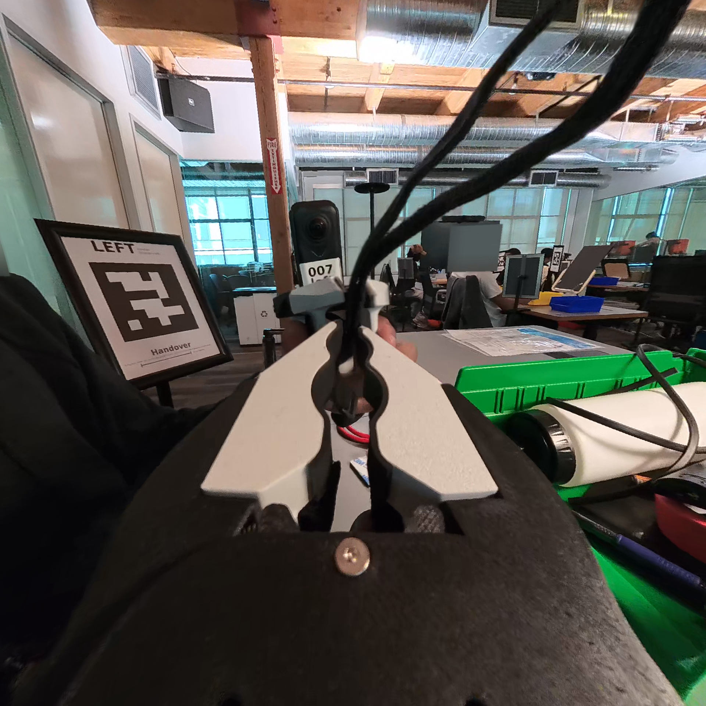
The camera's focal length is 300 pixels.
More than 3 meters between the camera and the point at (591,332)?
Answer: No.
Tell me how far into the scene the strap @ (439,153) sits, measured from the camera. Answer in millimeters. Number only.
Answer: 116
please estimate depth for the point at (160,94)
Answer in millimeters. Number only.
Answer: 3196
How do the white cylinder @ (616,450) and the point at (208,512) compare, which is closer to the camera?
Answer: point at (208,512)
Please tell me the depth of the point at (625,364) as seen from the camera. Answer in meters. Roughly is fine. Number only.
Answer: 0.32
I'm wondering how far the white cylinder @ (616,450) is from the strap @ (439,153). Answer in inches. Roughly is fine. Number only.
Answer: 11
